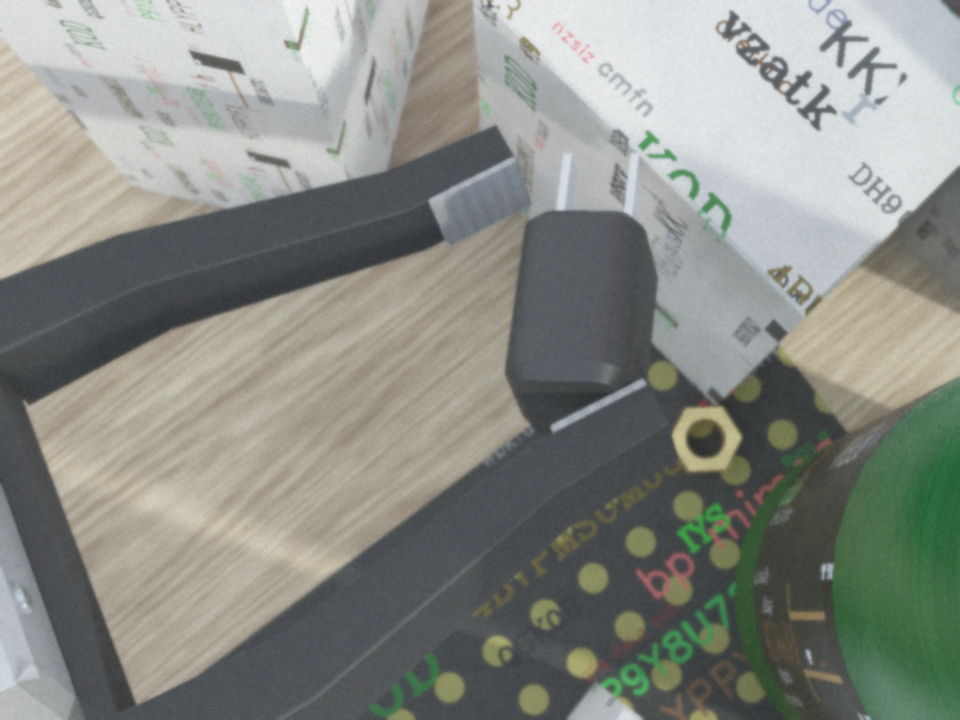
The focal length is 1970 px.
the nut @ x=725, y=431 camera depth: 50.8 cm
the plug @ x=581, y=305 vs the point at x=461, y=716 nearer: the plug @ x=581, y=305
farther from viewpoint the point at x=575, y=402 vs the point at x=623, y=661: the point at x=623, y=661
depth difference (the point at x=706, y=609 farther than the point at x=74, y=66): 11.0 cm
the point at x=302, y=271 z-depth: 37.5 cm
range to the point at x=873, y=455: 35.7 cm
